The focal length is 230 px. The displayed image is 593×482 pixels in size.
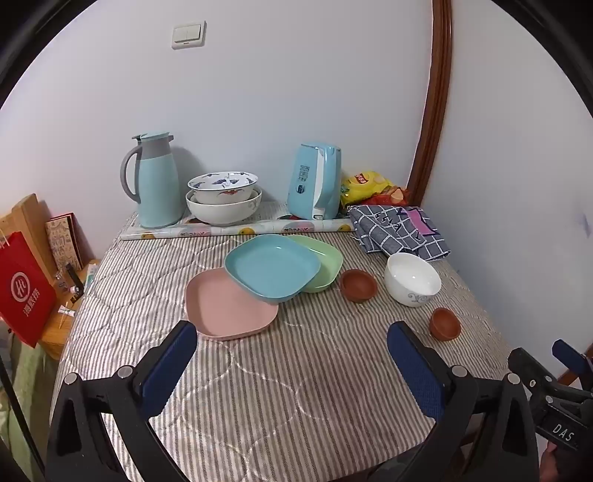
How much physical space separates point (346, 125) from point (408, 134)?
256mm

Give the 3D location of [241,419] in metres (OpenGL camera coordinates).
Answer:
(-0.064, -0.200, -0.225)

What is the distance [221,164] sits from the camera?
1.982 feet

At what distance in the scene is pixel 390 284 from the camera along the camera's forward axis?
39.2 cm

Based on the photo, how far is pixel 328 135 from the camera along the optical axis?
2.036 ft

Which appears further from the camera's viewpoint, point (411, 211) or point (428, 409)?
point (411, 211)

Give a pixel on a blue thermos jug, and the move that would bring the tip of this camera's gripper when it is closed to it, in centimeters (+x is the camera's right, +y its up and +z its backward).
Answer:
(154, 182), offset (-33.3, 21.6, -32.3)

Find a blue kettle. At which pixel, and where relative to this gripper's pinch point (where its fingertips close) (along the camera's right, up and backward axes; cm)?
[315,182], offset (5.6, 22.1, -41.2)

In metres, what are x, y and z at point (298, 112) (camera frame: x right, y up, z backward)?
(0.016, 0.417, -0.560)

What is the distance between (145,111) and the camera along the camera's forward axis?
43.8 centimetres

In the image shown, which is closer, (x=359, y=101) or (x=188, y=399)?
(x=188, y=399)

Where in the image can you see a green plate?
(322,265)

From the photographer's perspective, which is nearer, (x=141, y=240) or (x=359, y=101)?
(x=141, y=240)

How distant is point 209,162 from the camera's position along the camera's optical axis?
59.1 cm

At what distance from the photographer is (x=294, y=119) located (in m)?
0.57

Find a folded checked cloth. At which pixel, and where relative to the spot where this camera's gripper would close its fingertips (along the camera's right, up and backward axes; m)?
(398, 232), offset (0.281, 0.101, -0.425)

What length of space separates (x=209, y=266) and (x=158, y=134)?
34.5cm

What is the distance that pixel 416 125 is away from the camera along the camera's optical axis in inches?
25.17

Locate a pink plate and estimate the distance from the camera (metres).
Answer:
(230,310), 0.357 metres

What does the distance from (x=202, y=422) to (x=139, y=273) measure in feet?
1.07

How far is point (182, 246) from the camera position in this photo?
0.48 meters

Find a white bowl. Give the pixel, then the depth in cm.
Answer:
(412, 279), 43.4 cm

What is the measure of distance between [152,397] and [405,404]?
1.079ft
